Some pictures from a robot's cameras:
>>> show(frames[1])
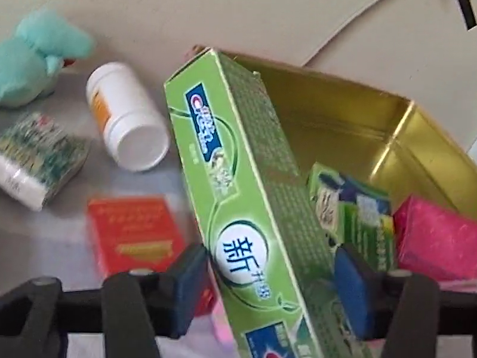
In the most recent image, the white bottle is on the left.
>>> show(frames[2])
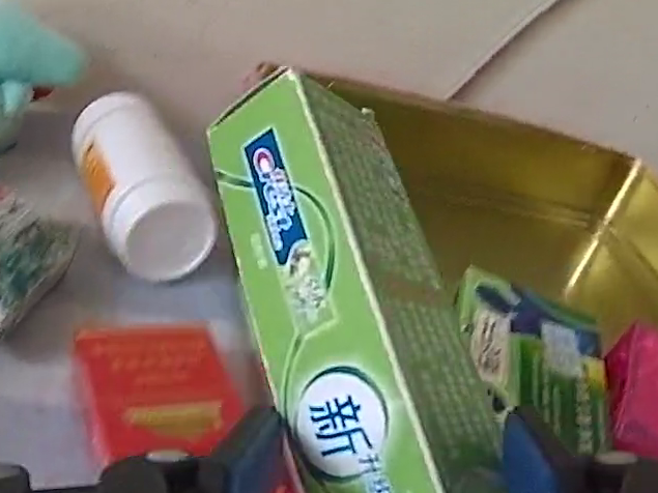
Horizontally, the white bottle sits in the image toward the left.
